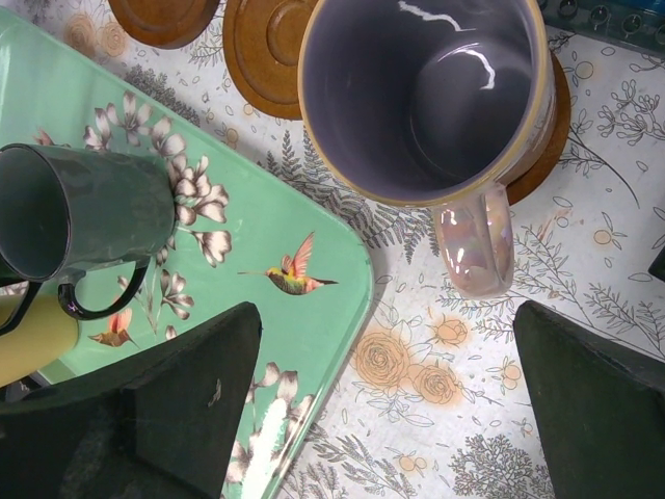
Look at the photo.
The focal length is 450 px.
claw tip to the rimmed coaster at pixel (264, 23) distance: 24.1 cm
